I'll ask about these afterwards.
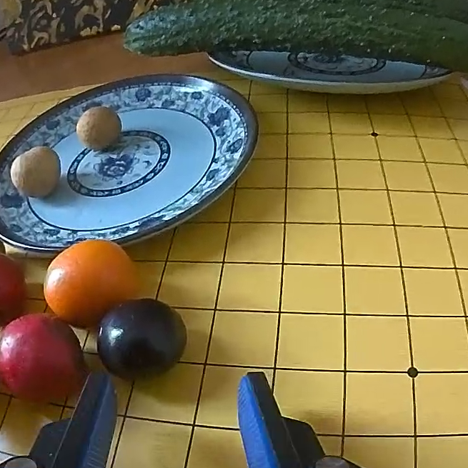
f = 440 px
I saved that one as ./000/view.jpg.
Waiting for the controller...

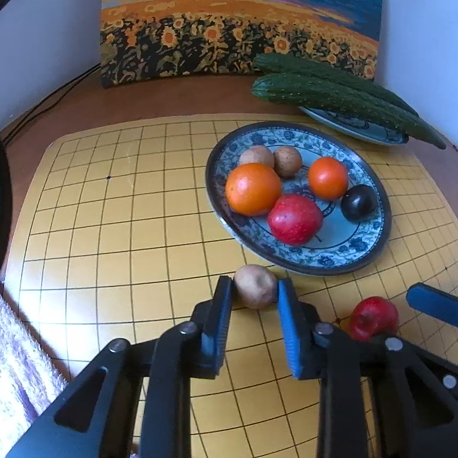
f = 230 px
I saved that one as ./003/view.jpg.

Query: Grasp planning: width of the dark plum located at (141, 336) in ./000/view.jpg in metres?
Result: Approximately 0.029 metres.
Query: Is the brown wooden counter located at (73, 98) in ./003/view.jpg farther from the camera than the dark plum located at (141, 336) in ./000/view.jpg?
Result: Yes.
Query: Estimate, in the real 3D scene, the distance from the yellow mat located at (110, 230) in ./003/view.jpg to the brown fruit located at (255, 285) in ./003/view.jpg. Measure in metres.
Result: Approximately 0.103 metres.
